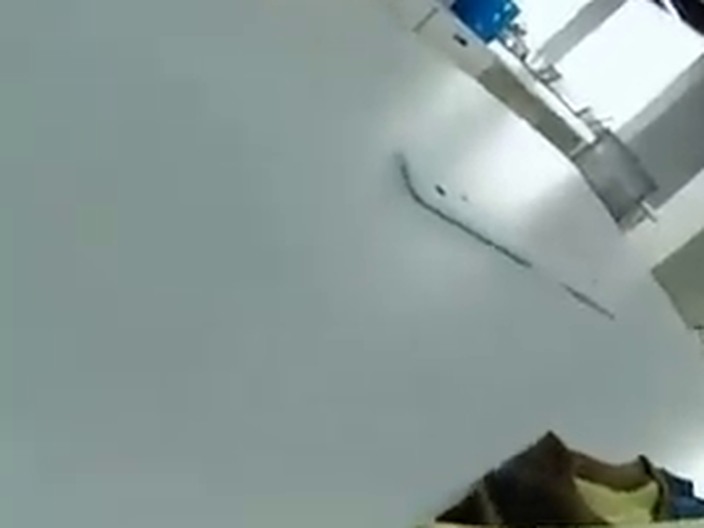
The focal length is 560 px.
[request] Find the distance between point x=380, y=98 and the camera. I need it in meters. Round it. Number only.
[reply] 0.46
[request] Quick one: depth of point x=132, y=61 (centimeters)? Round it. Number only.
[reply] 24
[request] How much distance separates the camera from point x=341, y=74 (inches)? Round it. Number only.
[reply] 17
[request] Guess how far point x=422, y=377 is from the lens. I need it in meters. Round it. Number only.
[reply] 0.22
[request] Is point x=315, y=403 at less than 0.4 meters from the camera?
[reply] yes
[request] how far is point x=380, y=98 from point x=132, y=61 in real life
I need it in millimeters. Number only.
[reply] 259
